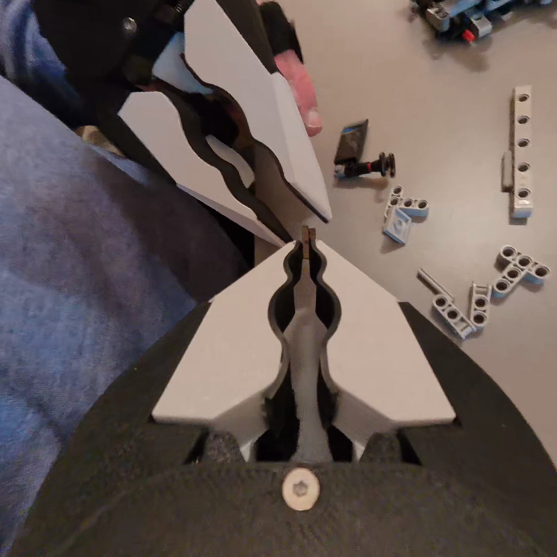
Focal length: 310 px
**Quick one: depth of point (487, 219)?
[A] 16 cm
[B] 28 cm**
A

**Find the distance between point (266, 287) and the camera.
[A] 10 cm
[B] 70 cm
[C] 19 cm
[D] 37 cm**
A

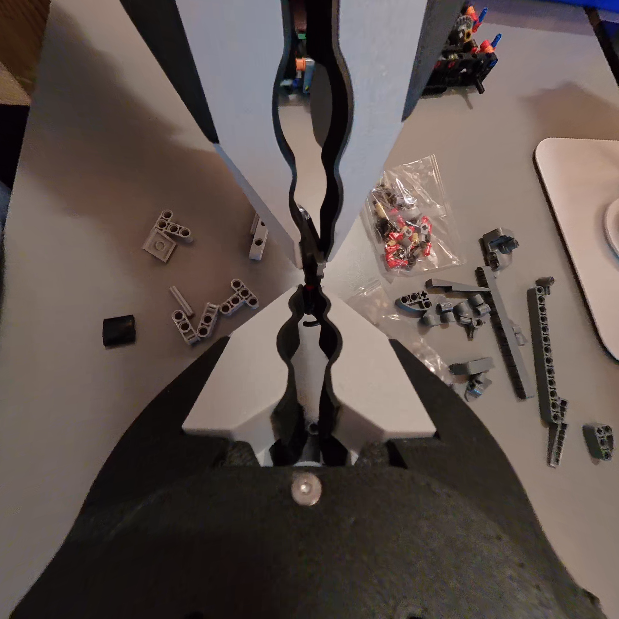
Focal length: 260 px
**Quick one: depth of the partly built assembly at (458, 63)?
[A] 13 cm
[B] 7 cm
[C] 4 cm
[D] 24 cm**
D

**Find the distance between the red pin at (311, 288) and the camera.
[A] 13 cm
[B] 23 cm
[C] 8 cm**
A

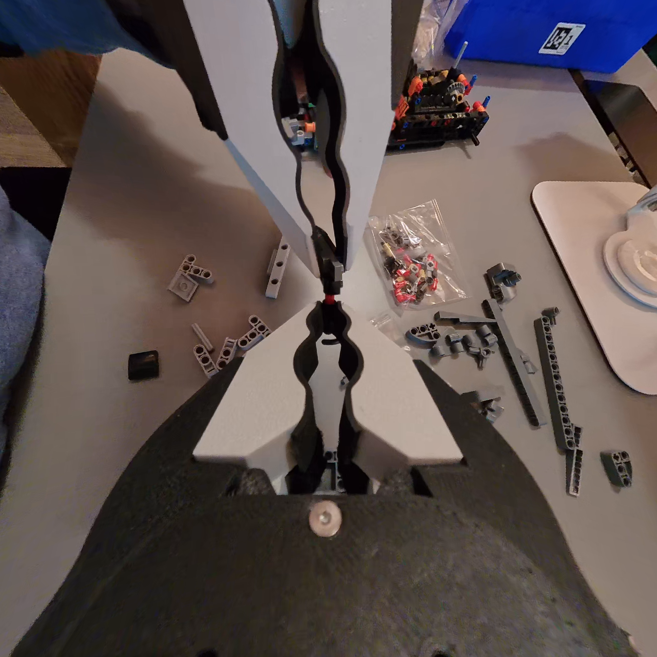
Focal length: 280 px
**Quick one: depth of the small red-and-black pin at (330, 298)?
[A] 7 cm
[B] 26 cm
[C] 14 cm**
C

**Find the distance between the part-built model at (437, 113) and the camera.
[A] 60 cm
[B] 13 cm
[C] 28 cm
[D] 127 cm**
C

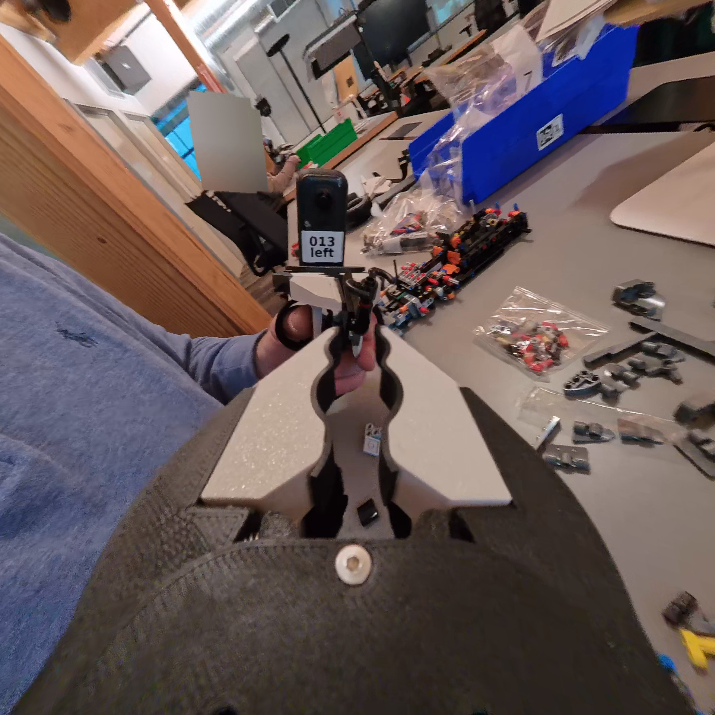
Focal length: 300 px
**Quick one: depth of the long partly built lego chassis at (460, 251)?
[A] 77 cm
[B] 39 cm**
B

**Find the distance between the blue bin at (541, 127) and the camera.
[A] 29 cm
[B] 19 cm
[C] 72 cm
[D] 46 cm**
D

